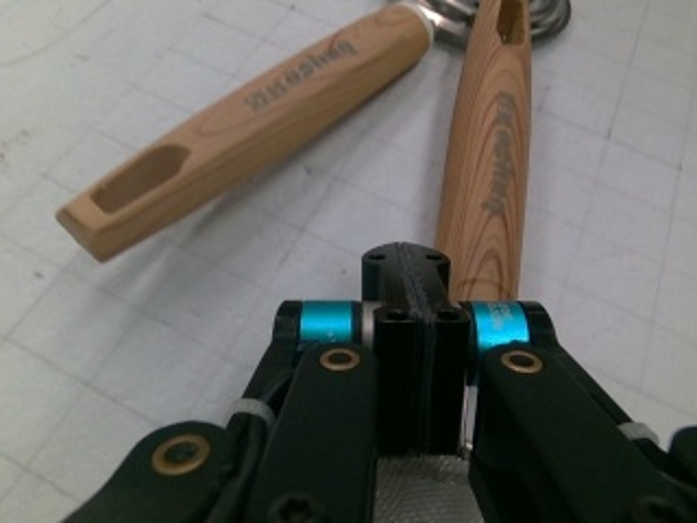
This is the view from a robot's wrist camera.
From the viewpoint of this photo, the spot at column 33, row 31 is 15.6 centimetres away.
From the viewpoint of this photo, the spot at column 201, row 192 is 11.1 centimetres away.
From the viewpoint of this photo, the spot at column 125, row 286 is 12.0 centimetres away.
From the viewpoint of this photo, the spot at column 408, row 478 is 8.9 centimetres away.
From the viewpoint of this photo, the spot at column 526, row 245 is 13.4 centimetres away.
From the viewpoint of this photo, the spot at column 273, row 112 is 11.9 centimetres away.
